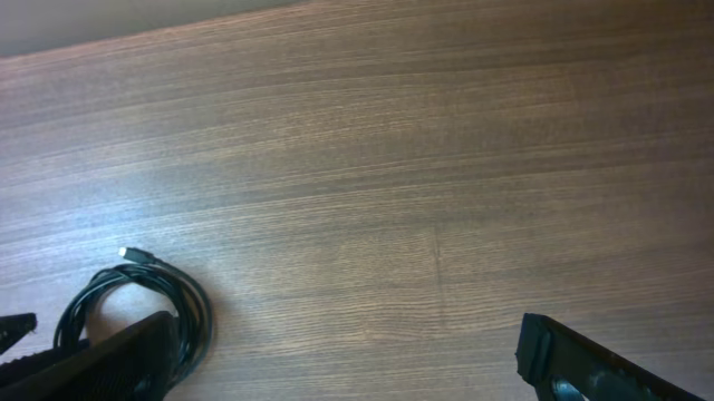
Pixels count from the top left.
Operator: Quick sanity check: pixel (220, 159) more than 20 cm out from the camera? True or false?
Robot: True
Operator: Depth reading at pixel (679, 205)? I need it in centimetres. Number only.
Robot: 34.1
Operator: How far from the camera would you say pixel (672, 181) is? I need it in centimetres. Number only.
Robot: 34.7
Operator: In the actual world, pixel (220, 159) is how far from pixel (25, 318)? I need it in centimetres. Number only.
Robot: 22.1
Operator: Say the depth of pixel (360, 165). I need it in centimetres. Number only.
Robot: 37.5
